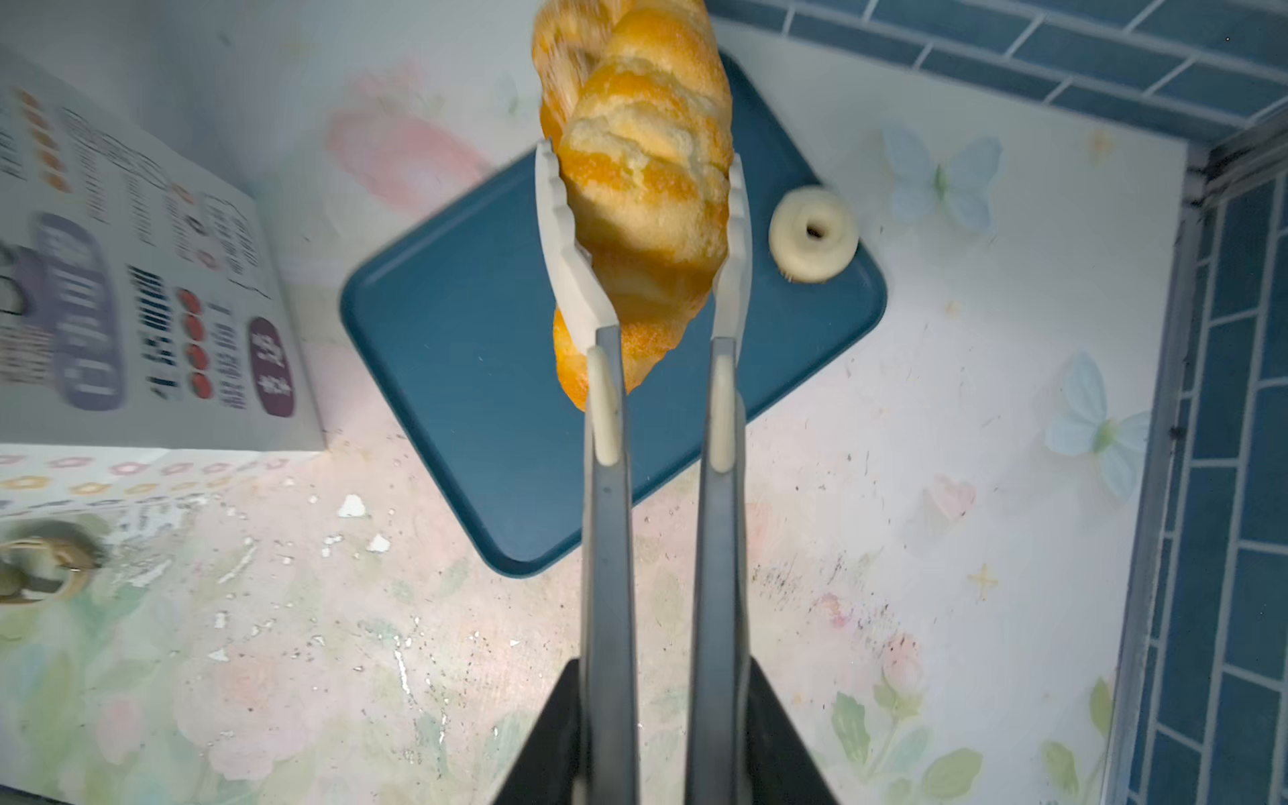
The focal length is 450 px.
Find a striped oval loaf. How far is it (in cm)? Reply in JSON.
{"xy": [648, 180], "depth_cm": 13.5}
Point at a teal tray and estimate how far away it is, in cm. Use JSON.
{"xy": [474, 348], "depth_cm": 36.6}
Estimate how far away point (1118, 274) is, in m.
0.394
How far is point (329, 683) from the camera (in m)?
0.350
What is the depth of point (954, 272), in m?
0.389
